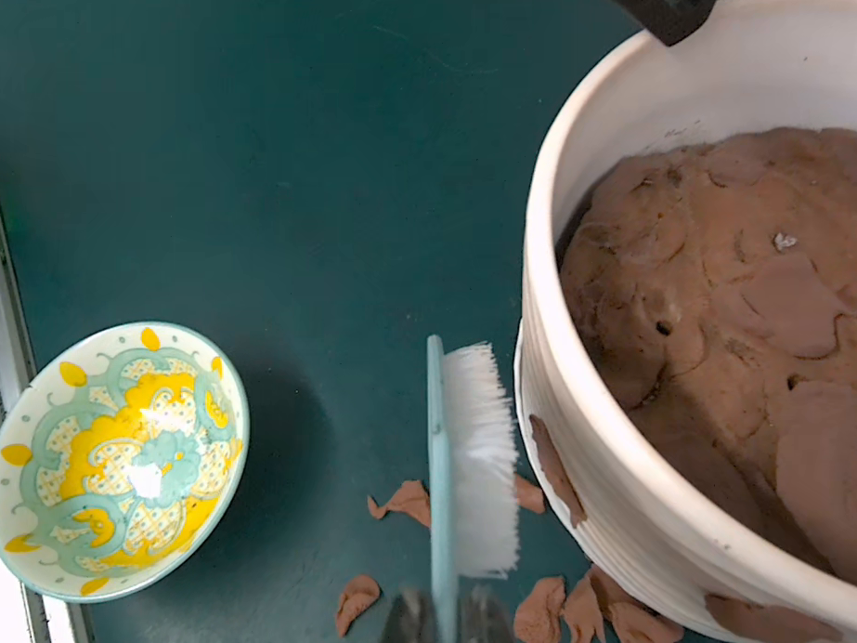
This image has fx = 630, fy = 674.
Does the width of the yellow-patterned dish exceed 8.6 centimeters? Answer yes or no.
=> Yes.
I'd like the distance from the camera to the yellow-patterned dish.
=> From where the picture was taken, the yellow-patterned dish is about 33 centimeters away.
